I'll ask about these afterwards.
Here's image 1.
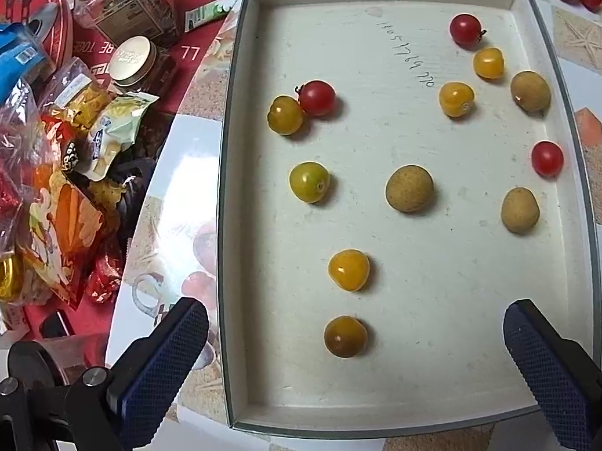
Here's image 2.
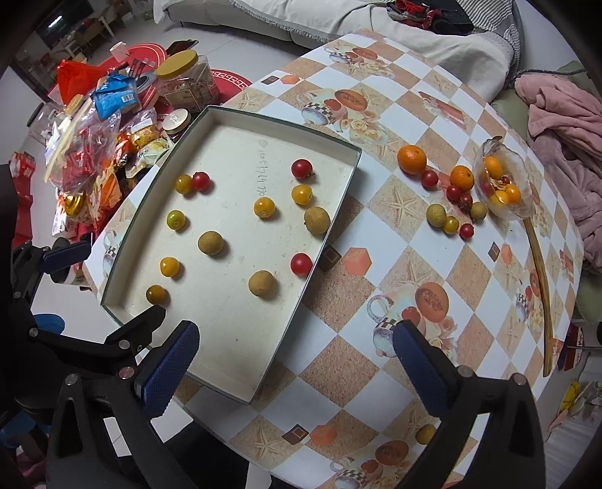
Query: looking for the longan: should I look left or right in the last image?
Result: left
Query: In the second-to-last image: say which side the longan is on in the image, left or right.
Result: right
